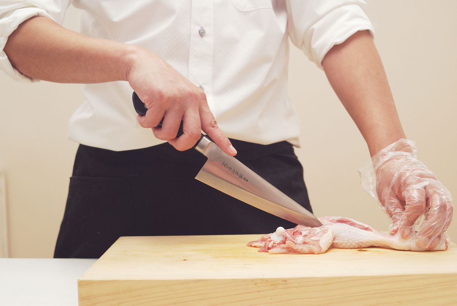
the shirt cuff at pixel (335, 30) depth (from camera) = 91 centimeters
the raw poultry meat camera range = 80 centimeters
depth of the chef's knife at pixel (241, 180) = 81 centimeters
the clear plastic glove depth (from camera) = 79 centimeters
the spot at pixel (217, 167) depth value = 80 centimeters
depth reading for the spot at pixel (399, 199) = 83 centimeters
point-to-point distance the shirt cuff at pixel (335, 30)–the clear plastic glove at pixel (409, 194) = 28 centimeters
